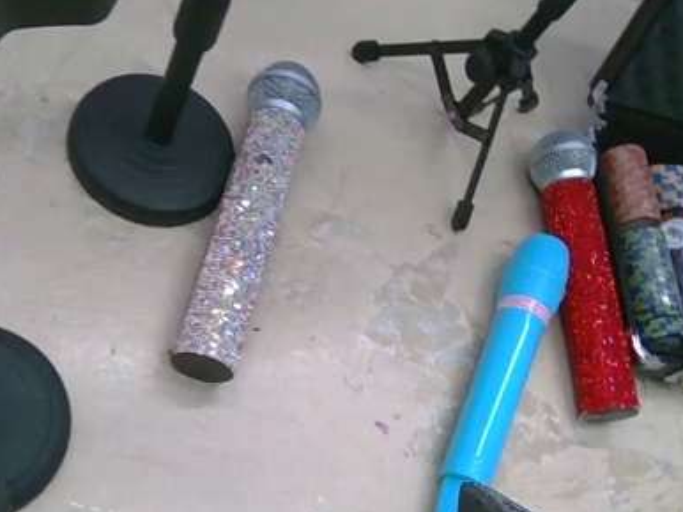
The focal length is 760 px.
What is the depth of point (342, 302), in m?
0.513
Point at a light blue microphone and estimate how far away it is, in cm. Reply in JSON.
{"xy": [529, 291], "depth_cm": 52.2}
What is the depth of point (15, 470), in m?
0.394
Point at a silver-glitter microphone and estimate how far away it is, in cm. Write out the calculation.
Location: (285, 101)
Edge pixels: (217, 212), (275, 229)
Size in the image = √((275 - 217)² + (229 - 212)²) = 60 px
Physical size ≈ 3.7 cm
Distance = focal length × physical size / size in the image = 760 × 3.7 / 60 = 46.9 cm
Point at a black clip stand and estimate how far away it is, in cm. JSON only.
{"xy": [498, 54], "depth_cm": 51.0}
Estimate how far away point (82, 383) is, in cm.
43.3
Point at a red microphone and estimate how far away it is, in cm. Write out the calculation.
Location: (561, 163)
Edge pixels: (557, 131), (608, 421)
Size in the image = √((608 - 557)² + (421 - 131)²) = 294 px
Physical size ≈ 22.6 cm
Distance = focal length × physical size / size in the image = 760 × 22.6 / 294 = 58.4 cm
